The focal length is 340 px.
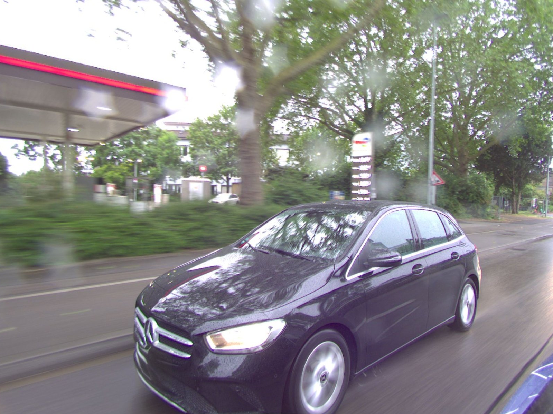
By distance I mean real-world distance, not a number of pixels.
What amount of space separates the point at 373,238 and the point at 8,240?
632 centimetres

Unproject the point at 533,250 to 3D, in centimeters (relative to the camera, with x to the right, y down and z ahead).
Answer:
(828, 136, 1129)

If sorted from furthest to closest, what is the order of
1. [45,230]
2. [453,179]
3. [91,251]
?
[453,179] > [91,251] > [45,230]

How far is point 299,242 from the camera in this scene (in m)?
4.46

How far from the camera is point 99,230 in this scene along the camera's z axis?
7.13 m

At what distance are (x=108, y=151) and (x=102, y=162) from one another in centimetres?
157

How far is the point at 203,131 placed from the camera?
152 feet

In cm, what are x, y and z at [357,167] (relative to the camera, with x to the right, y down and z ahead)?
(371, -174, 1590)

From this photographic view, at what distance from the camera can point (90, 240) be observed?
6885 millimetres

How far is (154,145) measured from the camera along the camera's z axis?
4462 cm

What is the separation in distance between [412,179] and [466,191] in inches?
180

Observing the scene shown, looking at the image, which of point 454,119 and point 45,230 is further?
point 454,119

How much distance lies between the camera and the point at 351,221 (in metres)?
4.48

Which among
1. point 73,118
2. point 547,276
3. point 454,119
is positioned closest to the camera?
point 547,276

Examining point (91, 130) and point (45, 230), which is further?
point (91, 130)

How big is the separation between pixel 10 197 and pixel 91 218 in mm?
1880

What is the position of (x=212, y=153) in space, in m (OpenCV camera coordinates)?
(-8.44, -6.83, 44.79)

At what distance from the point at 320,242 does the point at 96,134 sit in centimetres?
2253

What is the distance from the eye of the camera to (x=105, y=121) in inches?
714

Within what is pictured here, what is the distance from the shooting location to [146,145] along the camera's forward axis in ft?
167

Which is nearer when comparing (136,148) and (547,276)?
(547,276)

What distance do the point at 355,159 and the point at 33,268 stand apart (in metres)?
13.1

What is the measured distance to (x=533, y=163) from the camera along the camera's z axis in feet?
126
